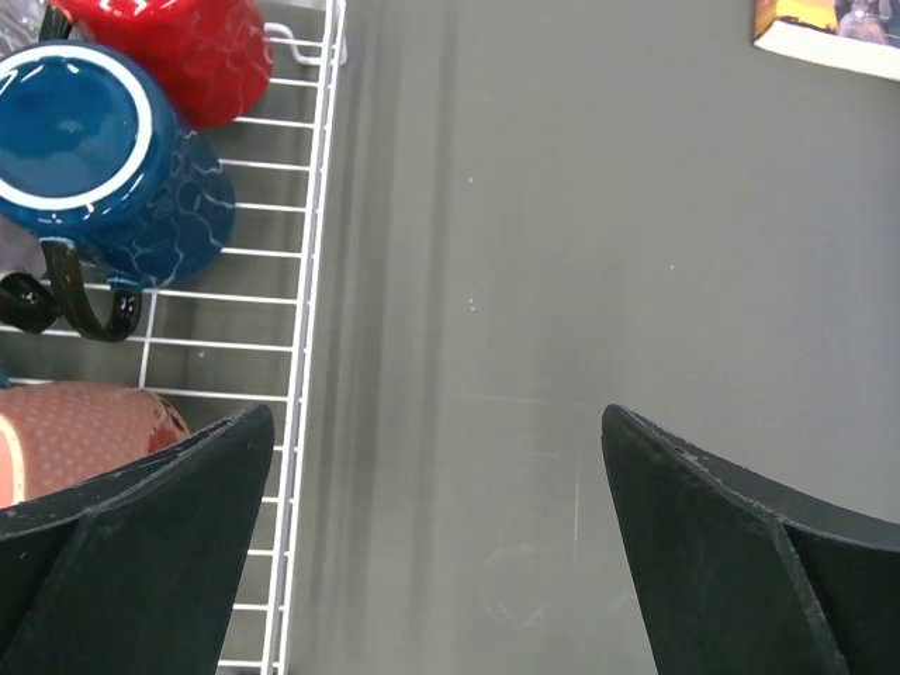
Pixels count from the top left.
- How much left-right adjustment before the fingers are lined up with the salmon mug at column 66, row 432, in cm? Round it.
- About 14cm left, I think.
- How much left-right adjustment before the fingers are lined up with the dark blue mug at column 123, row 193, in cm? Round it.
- About 13cm left, I think.
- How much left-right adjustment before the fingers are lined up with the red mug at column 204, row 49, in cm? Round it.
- About 11cm left, I think.
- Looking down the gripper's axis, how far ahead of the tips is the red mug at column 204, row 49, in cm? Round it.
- 20cm ahead.
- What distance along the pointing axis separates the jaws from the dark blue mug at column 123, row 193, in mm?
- Looks like 104mm.
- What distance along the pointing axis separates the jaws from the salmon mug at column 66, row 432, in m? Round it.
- 0.02m or so.
